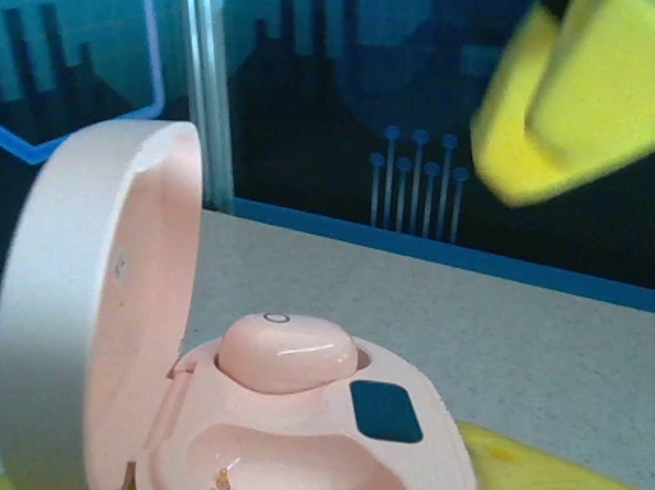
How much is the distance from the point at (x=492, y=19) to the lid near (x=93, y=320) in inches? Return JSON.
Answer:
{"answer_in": 26.4}
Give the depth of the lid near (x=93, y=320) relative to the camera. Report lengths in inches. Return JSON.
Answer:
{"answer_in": 1.8}
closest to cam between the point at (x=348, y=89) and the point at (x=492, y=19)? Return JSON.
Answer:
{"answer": "point at (x=492, y=19)"}
